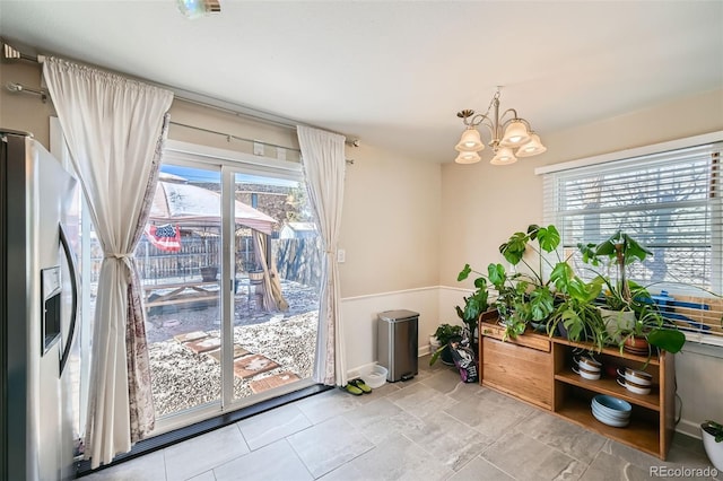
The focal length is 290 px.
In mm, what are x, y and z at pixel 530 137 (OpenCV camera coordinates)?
(1053, -645, 1787)

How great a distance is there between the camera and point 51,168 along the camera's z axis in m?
1.15

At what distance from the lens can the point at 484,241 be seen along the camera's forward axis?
11.3ft

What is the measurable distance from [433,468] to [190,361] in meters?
1.94

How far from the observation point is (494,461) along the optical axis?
1.86 metres

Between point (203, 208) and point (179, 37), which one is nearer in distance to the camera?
point (179, 37)

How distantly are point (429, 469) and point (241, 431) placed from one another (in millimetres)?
1371

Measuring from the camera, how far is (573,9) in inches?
52.4

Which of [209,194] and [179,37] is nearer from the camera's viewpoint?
[179,37]

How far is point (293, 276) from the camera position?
2795 mm

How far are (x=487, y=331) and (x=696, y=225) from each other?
177cm

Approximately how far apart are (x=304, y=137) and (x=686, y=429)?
380 cm

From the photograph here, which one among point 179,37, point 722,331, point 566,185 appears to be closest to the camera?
point 179,37

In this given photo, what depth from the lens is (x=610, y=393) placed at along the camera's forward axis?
2.13m

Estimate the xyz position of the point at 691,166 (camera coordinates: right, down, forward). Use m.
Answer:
(2.51, -0.56, 2.18)

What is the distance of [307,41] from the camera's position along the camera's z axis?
1.56 meters

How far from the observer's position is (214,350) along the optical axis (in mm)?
2365

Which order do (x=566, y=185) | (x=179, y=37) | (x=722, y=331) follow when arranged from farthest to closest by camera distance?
1. (x=566, y=185)
2. (x=722, y=331)
3. (x=179, y=37)

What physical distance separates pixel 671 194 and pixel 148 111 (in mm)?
3913

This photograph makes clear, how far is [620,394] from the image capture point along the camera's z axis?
2.10 m

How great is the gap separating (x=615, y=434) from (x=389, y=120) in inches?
119

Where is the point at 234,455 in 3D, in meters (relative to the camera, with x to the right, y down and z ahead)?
(-0.84, 1.43, 1.90)
